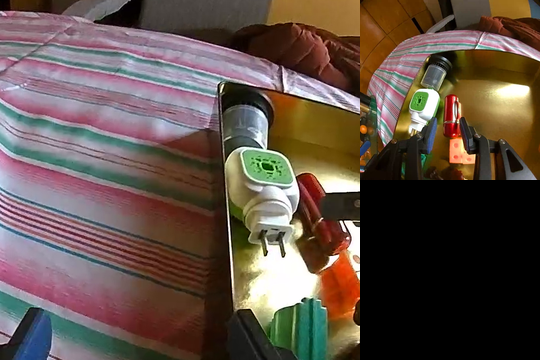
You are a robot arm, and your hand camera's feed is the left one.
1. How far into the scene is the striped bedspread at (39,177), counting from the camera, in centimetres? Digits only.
26.9
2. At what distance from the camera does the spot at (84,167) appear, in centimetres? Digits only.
28.6
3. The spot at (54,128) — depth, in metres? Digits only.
0.320
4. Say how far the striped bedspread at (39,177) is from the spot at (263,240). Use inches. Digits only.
7.2
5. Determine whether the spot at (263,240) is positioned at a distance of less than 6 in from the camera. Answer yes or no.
no
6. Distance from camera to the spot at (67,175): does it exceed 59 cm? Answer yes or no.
no
